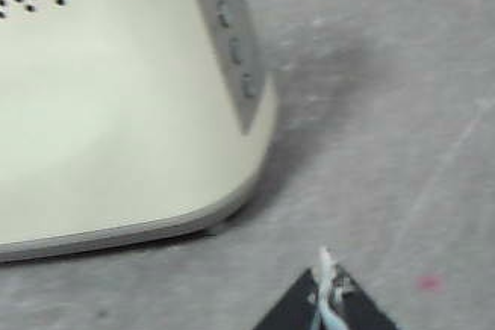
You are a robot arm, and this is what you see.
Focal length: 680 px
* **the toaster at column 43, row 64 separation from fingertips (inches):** 8.5
